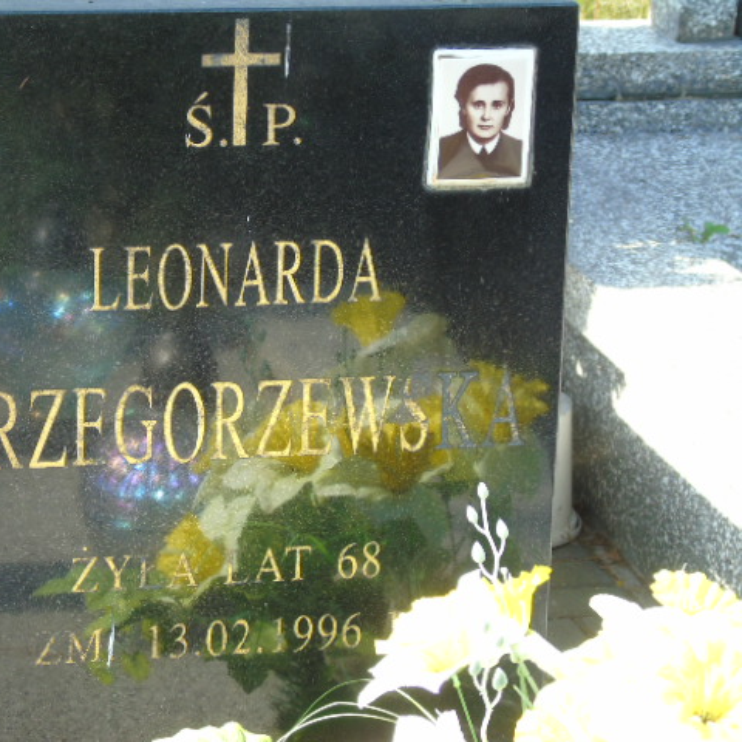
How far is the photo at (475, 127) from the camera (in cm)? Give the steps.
Edge pixels: (481, 49), (481, 188)
Actual span ≈ 11.3 cm
Span in the image = 188 - 49 = 139 px
Focal length ≈ 3080 px
Depth = focal length · actual span / span in the image = 3080 · 11.3 / 139 = 250.4 cm
